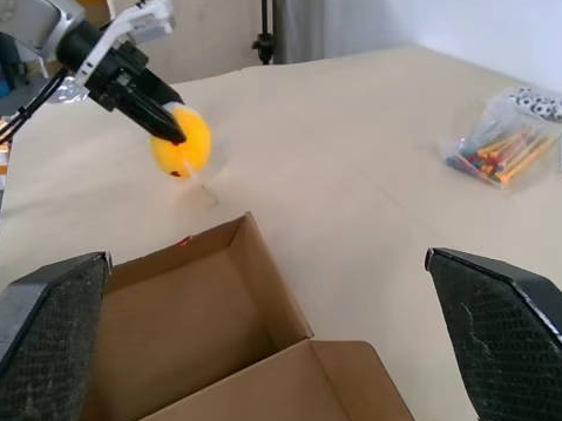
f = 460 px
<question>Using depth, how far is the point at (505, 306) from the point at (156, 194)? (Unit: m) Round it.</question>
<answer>0.45</answer>
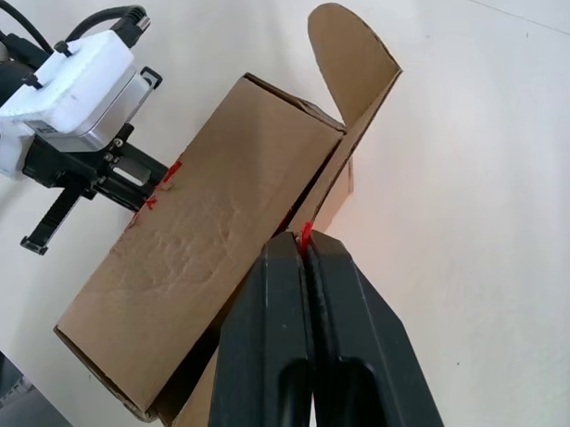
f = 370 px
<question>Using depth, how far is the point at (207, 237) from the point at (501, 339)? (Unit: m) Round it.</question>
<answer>0.17</answer>
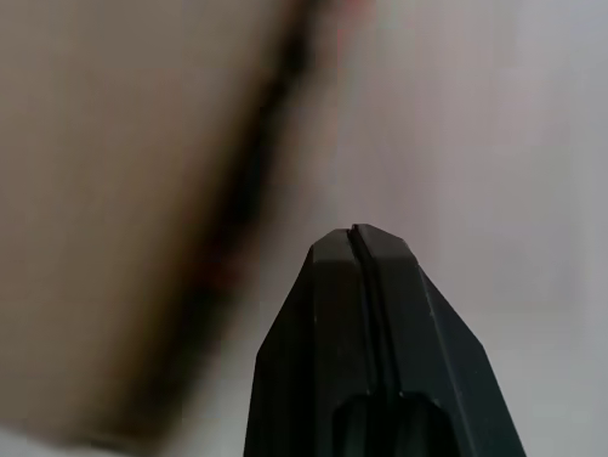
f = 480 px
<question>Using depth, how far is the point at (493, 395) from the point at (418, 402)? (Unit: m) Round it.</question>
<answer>0.01</answer>
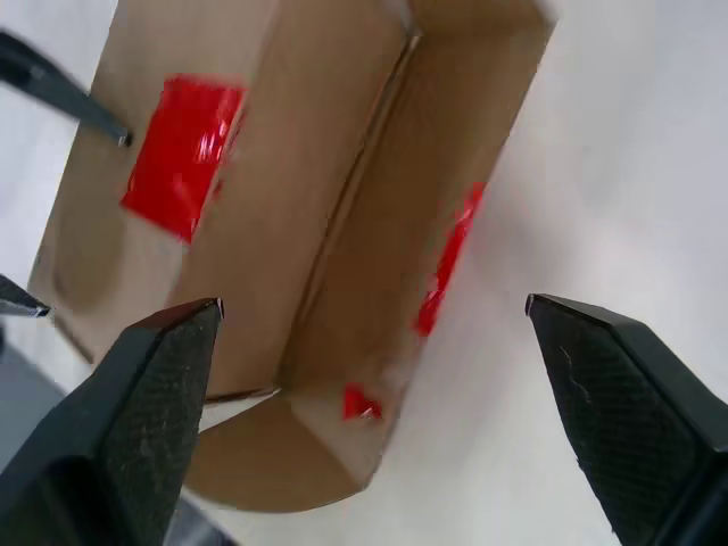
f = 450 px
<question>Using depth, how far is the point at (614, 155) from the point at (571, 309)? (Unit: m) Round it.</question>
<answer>0.07</answer>
